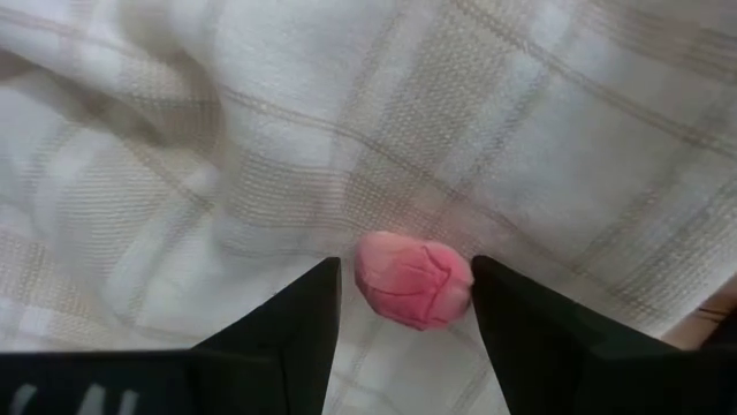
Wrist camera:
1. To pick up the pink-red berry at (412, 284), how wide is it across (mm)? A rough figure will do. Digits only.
30
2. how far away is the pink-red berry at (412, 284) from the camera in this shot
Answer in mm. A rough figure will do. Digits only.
93
